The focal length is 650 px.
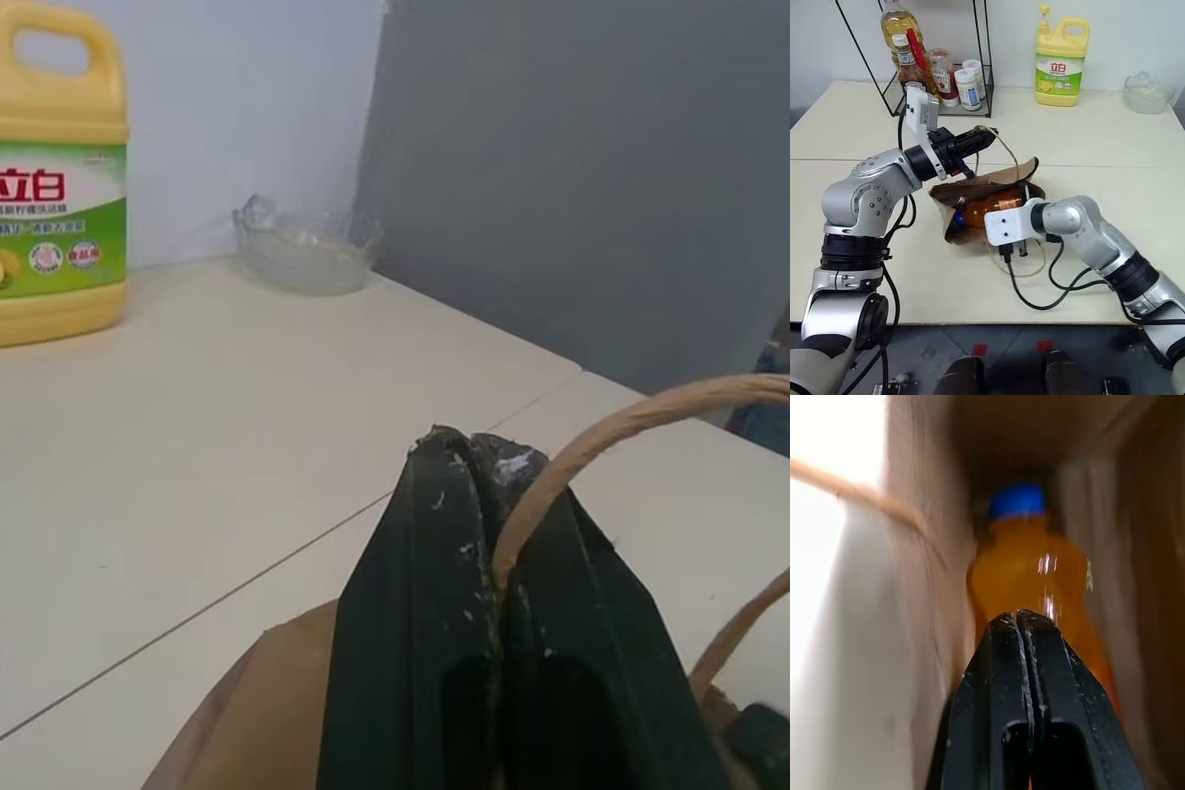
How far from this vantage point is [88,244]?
18.64 inches

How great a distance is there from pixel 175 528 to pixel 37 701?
110 mm

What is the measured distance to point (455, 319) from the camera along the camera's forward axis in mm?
717

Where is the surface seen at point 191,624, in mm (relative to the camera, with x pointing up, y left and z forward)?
(-102, 90, 290)

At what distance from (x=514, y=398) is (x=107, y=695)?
0.393 metres

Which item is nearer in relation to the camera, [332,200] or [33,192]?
[33,192]

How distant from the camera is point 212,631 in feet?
0.949

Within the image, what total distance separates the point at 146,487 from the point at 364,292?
0.421 meters

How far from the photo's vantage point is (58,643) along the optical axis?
26.9 cm

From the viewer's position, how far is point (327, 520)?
1.211 feet

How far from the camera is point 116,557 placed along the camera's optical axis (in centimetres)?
31.7

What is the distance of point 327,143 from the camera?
79.8cm

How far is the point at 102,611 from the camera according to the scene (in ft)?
0.944

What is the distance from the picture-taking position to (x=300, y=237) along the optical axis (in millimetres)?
777

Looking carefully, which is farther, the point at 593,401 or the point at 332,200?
the point at 332,200

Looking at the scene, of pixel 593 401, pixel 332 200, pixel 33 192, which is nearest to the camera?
pixel 33 192

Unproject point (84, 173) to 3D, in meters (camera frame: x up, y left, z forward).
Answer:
(0.153, 0.213, 0.450)

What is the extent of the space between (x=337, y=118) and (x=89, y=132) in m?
0.408

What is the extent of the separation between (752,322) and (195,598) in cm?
68.2

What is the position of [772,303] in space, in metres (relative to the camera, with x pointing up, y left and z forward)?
(0.103, -0.423, 0.710)

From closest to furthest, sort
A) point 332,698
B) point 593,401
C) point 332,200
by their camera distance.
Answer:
1. point 332,698
2. point 593,401
3. point 332,200

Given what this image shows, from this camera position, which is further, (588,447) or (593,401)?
(593,401)

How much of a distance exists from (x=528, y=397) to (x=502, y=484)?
1.657 feet
